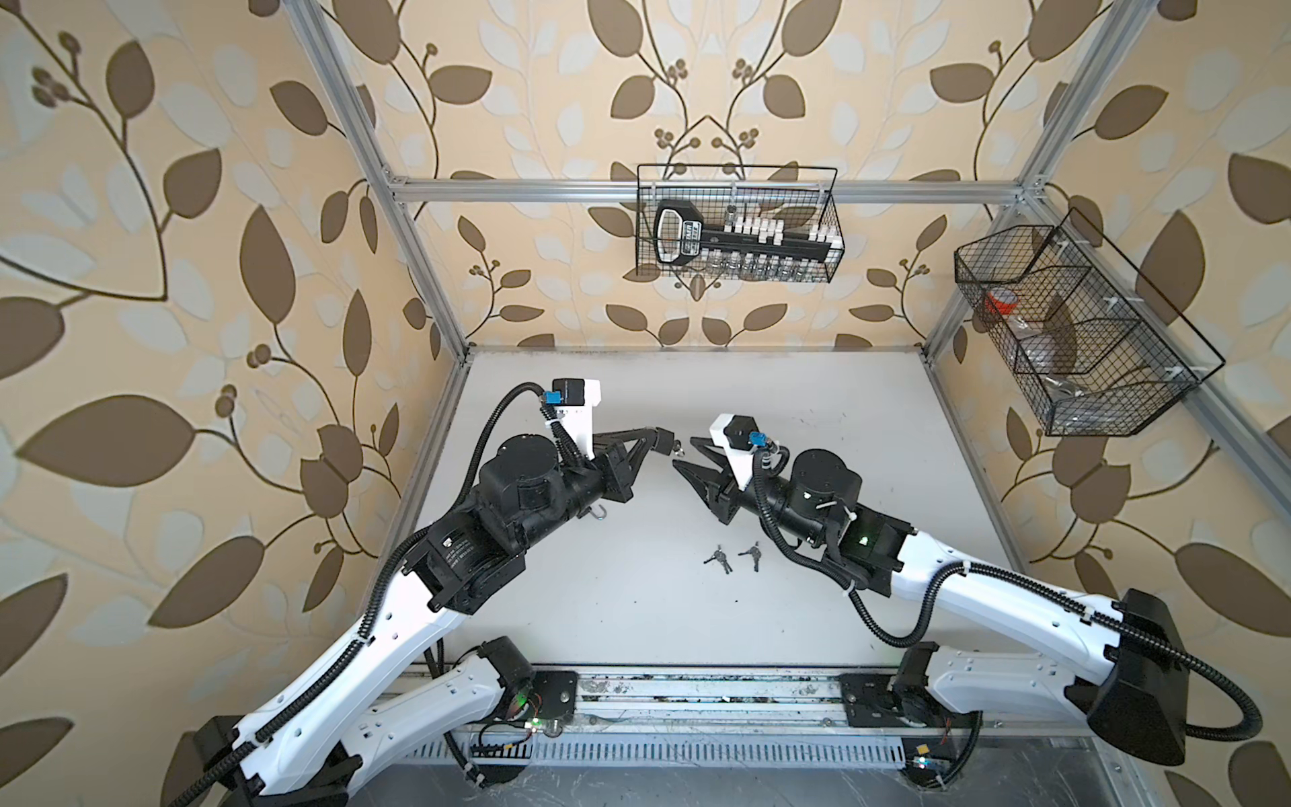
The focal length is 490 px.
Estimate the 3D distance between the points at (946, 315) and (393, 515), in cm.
130.1
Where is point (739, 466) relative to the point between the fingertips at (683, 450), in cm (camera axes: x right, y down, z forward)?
6.6, 1.3, -6.3
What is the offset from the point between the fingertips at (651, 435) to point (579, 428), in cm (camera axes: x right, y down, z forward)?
-7.7, -1.3, -8.0
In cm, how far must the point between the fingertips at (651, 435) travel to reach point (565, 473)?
14.5
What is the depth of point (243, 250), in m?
0.641
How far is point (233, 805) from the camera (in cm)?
37.0
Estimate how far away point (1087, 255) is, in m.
0.778
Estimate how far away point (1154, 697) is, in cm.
38.3
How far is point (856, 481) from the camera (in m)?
0.513
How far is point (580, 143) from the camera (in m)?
0.885
